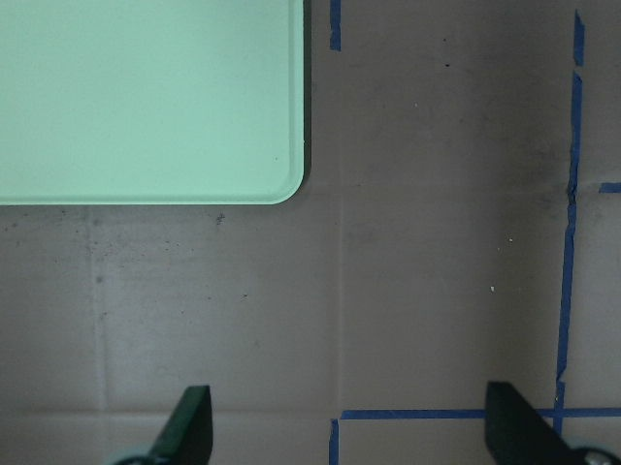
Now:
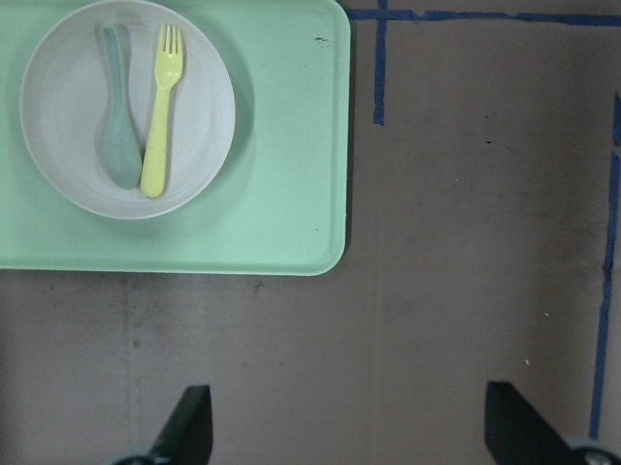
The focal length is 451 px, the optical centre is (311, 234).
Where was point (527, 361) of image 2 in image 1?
[493, 289]
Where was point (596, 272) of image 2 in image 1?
[560, 196]
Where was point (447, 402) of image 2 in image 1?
[413, 332]
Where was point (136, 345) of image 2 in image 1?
[99, 281]
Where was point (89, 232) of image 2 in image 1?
[48, 166]
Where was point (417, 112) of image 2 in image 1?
[374, 36]
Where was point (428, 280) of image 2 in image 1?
[390, 208]
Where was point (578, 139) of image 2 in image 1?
[538, 60]
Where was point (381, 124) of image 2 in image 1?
[338, 49]
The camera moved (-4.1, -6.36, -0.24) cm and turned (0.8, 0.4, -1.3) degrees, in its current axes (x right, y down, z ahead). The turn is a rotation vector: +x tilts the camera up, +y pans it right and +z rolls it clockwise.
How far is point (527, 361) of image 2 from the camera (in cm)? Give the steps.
In image 1: (493, 289)
Lens distortion: small
Without the rotation = (493, 289) rotated by (-0.8, -0.4, 1.3) degrees = (488, 299)
Disparity in y = 299 - 361 = -62 px
Pixels from centre = 299 - 234 = 65 px
Depth = (focal length * move down - pixels from centre * move ahead) / disparity = (451 * (-6.36) - 65 * (-0.24)) / (-62) = (-2868.36 - (-15.6)) / (-62) = -2852.76 / (-62) = 46.0 cm
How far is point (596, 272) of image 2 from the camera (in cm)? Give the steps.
In image 1: (560, 196)
Lens distortion: small
Without the rotation = (560, 196) rotated by (-0.8, -0.4, 1.3) degrees = (556, 208)
Disparity in y = 208 - 272 = -64 px
Pixels from centre = 208 - 234 = -26 px
Depth = (focal length * move down - pixels from centre * move ahead) / disparity = (451 * (-6.36) - (-26) * (-0.24)) / (-64) = (-2868.36 - 6.24) / (-64) = -2874.6 / (-64) = 44.9 cm
